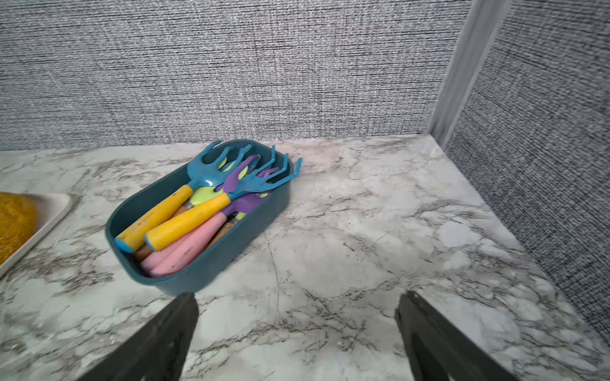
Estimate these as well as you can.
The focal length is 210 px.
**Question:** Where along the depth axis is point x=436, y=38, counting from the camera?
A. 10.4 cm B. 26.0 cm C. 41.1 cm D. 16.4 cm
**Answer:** C

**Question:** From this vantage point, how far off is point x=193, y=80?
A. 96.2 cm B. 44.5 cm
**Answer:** B

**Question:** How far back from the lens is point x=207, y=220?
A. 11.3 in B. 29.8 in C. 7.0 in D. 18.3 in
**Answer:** A

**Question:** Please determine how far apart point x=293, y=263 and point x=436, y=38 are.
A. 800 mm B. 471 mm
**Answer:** B

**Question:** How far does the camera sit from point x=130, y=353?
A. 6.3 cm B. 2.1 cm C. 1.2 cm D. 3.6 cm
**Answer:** A

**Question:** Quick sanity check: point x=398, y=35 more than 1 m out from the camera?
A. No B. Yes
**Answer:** A

